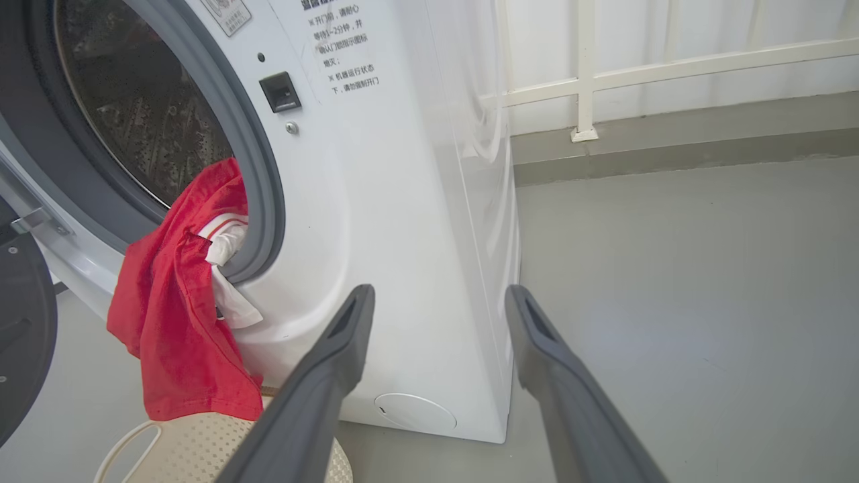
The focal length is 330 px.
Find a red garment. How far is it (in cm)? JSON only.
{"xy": [165, 324], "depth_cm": 35.3}
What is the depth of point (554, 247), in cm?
71.7
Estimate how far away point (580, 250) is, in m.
0.691
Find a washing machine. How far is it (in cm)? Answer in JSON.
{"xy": [338, 91], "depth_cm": 18.2}
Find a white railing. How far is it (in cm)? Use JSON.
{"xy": [580, 86], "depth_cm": 84.8}
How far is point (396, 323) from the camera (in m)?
0.298
